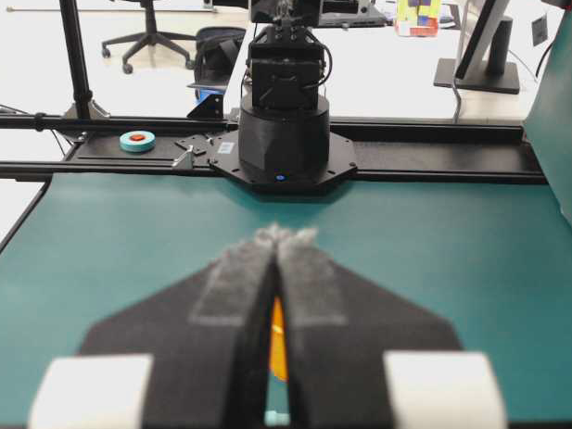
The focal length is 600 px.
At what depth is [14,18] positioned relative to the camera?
11.681 ft

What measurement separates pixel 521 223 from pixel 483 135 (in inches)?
9.62

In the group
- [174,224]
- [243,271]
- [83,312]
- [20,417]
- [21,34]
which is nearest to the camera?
[243,271]

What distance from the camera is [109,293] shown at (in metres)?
0.600

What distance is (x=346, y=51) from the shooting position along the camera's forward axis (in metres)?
1.444

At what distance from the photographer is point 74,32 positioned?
2.930 feet

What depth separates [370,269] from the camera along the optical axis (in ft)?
2.130

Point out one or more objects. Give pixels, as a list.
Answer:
- cup [277, 338]

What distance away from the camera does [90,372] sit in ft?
0.257

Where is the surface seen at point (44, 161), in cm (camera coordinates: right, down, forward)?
(-33.4, -7.3, 83.6)

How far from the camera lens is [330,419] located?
0.077 metres

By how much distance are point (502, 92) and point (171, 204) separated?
78.1 centimetres

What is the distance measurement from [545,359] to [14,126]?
32.15 inches

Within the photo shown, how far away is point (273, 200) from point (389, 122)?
0.287 m

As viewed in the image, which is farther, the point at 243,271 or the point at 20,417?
the point at 20,417

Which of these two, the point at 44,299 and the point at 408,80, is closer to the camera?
the point at 44,299

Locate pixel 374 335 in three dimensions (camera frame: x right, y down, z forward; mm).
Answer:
(12, 17, 84)

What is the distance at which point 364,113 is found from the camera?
3.532 feet
